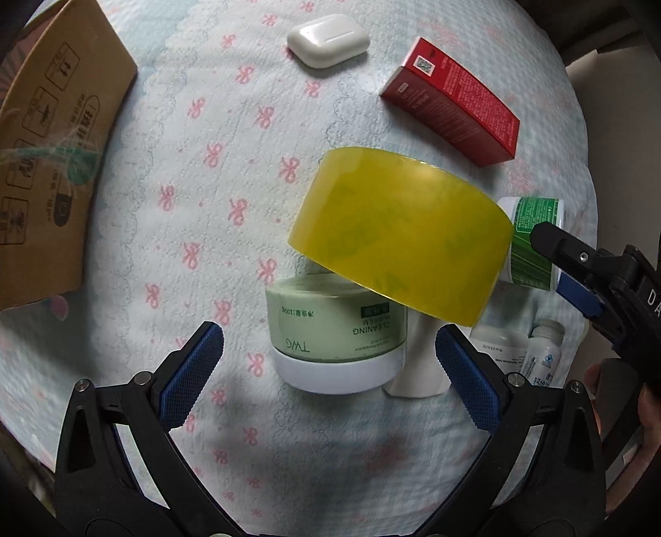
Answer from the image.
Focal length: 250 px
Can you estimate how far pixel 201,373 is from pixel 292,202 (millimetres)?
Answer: about 108 mm
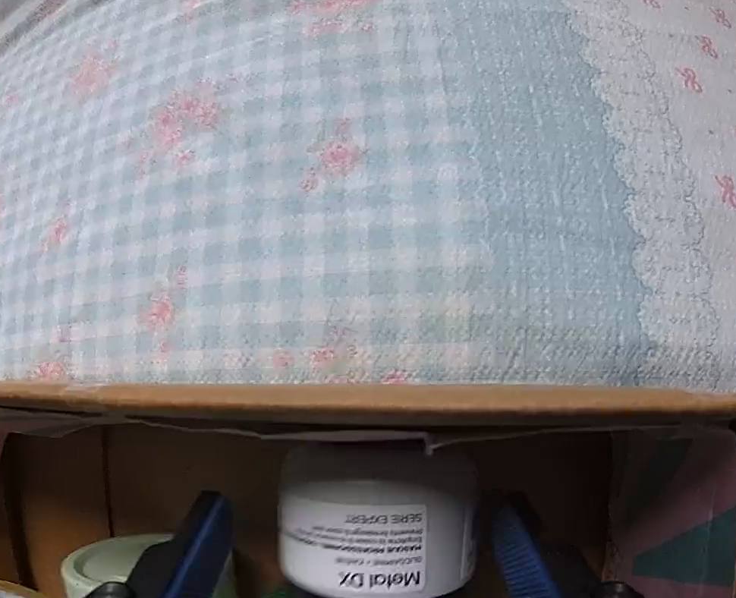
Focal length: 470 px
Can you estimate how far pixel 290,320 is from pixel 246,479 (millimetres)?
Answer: about 68 mm
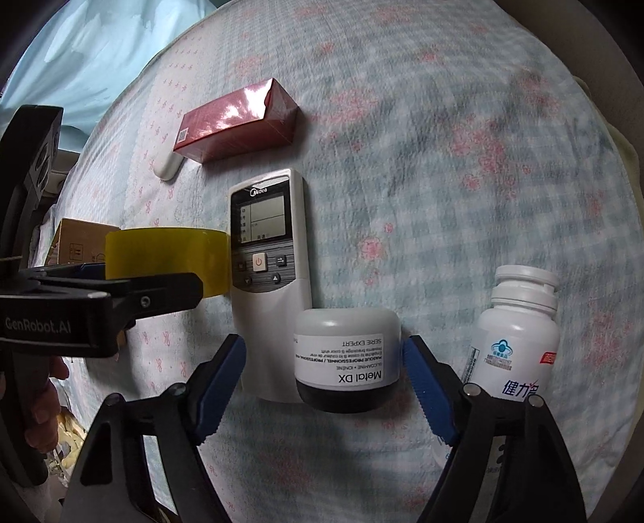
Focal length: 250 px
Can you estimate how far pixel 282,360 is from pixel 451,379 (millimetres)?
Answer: about 112 mm
